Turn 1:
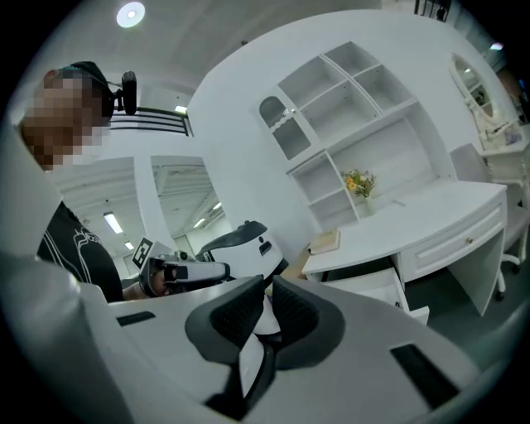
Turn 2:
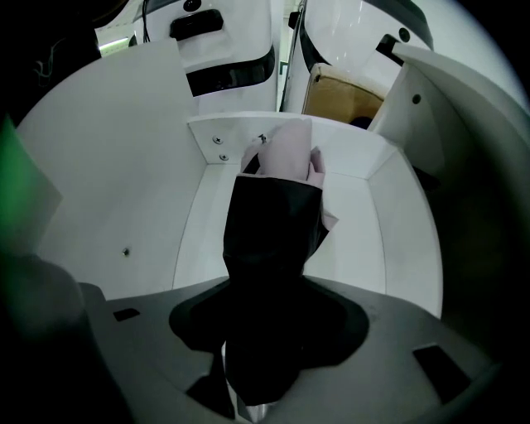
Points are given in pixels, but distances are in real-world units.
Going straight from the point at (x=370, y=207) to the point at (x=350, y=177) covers 0.053 meters.
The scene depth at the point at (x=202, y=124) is 0.113 meters.
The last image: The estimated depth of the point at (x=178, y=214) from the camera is 0.126 meters.
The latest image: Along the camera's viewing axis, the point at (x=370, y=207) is 0.150 meters out.
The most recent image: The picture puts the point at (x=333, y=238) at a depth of 0.138 meters.
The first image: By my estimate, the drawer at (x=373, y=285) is 0.377 meters from the camera.
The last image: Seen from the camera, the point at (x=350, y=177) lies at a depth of 0.167 meters.
